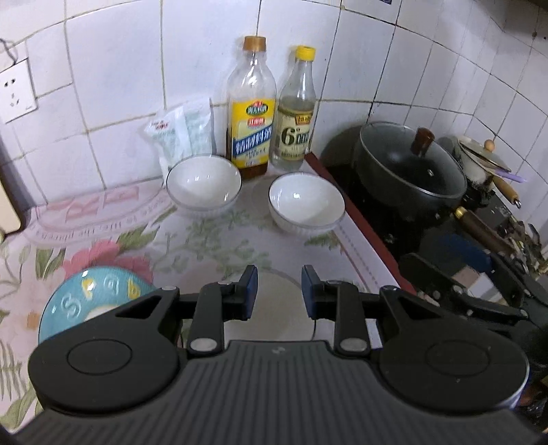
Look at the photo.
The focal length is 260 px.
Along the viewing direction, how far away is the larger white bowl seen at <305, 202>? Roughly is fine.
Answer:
It's roughly 43 cm from the lens.
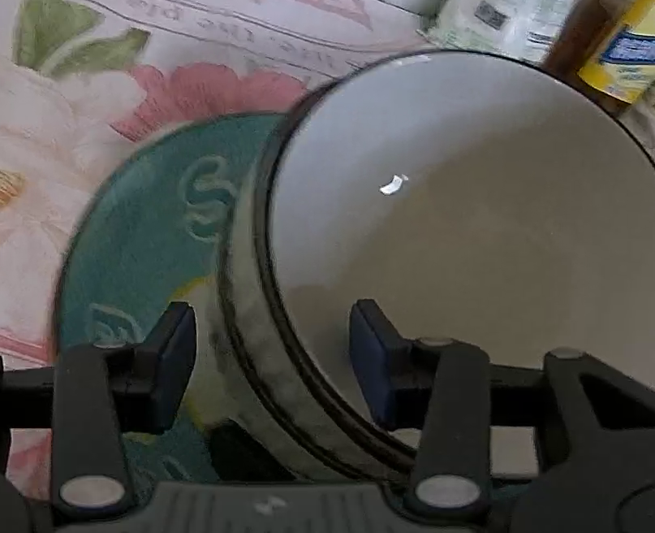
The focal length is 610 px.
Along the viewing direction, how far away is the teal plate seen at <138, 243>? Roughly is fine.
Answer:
It's roughly 20 cm from the lens.
